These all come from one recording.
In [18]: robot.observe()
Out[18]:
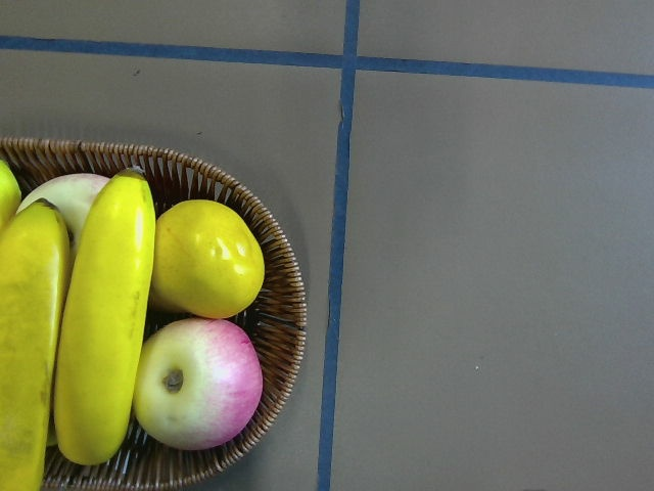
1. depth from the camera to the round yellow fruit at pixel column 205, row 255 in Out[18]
The round yellow fruit at pixel column 205, row 255 in Out[18] sits about 27.7 cm away.
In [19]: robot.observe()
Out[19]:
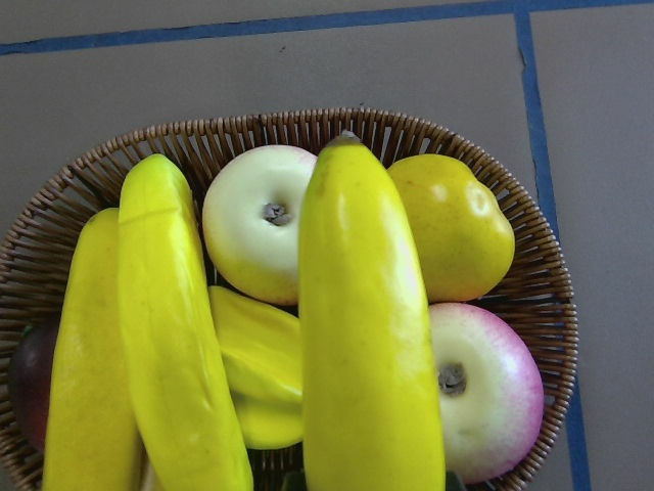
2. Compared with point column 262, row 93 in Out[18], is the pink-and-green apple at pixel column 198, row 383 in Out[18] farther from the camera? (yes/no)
No.
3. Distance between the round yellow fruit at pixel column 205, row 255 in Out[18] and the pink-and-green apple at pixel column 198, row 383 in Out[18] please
The distance is about 7.4 cm.
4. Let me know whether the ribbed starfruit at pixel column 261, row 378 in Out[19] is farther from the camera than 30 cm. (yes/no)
No.
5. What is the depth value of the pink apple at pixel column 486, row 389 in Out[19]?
19.6 cm or so.
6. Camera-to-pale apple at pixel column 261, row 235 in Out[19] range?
21.4 cm, roughly.
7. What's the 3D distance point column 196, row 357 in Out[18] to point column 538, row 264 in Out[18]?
25.7 cm
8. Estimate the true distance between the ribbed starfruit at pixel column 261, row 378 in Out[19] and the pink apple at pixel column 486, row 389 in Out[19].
The distance is about 9.7 cm.
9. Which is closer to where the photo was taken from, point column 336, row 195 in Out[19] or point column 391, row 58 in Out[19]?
Point column 336, row 195 in Out[19] is closest.
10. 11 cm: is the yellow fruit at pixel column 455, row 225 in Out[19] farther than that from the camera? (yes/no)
Yes.
